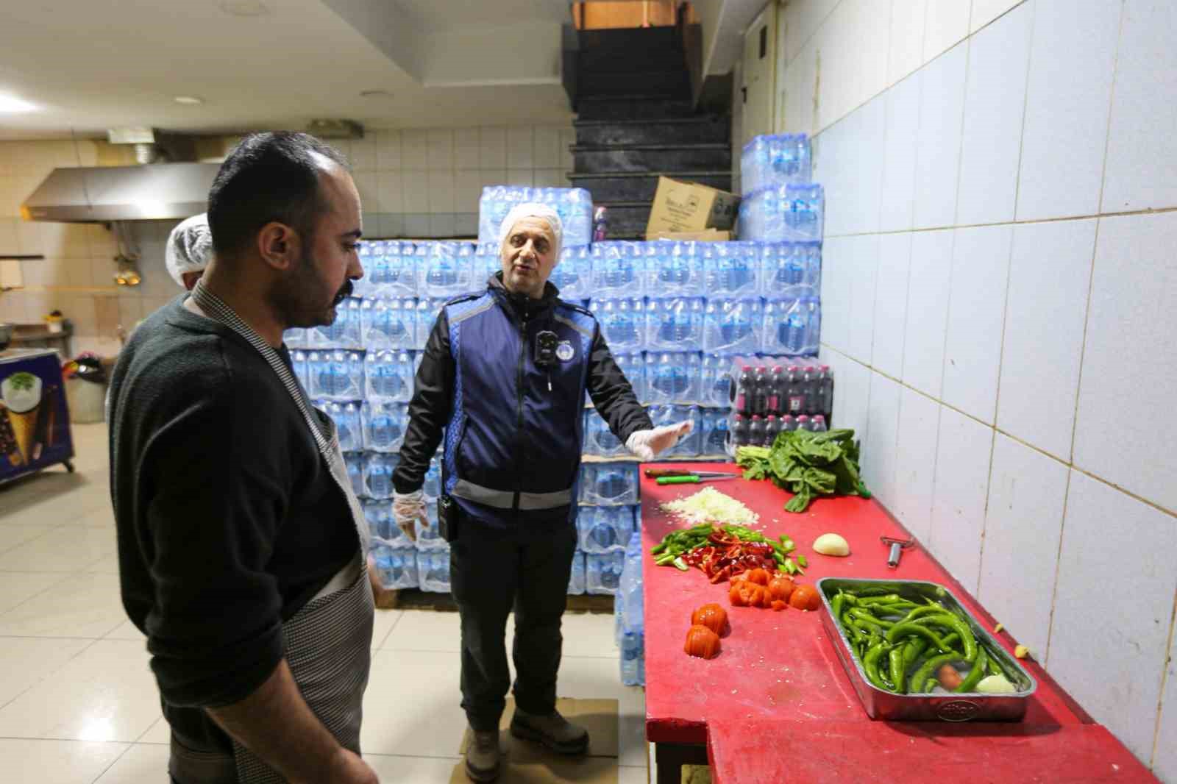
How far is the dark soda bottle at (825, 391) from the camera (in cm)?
284.8
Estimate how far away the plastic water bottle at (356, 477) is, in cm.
350.2
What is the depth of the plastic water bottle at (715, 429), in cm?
334.2
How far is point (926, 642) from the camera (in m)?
1.169
